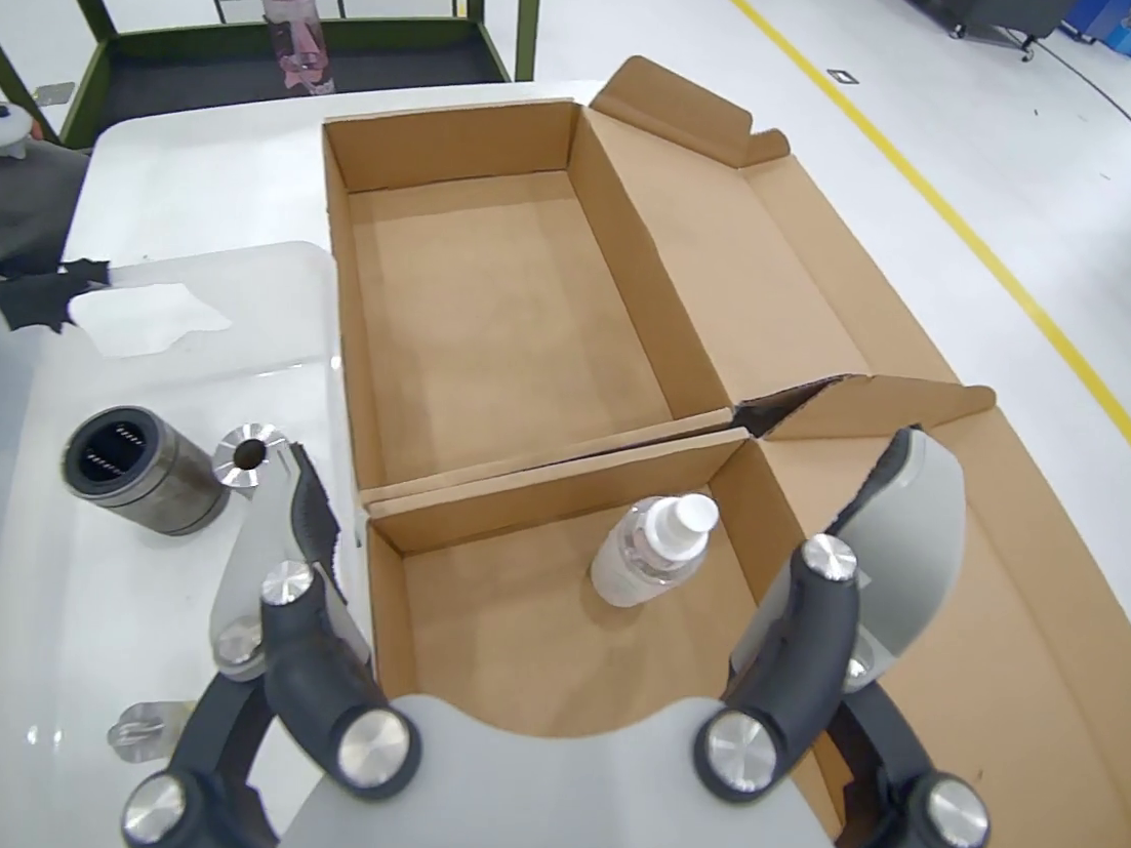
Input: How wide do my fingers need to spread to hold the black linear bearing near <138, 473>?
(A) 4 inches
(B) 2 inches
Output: B
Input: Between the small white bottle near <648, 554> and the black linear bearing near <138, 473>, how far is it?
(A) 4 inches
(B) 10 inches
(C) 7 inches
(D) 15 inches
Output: B
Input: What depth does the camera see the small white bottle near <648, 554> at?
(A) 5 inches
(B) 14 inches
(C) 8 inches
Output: C
